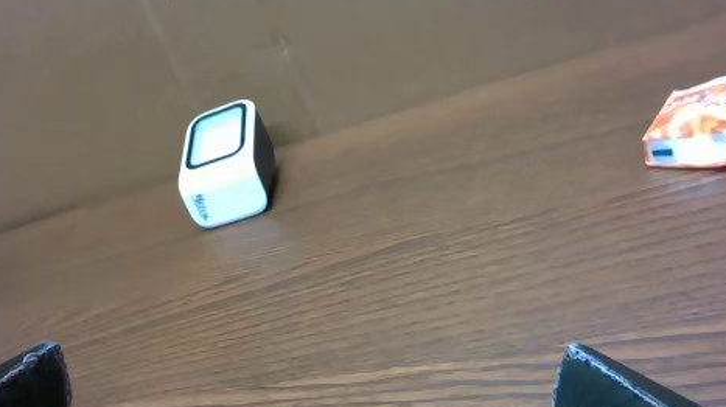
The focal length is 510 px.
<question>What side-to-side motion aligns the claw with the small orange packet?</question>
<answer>That's 25.9cm right.</answer>
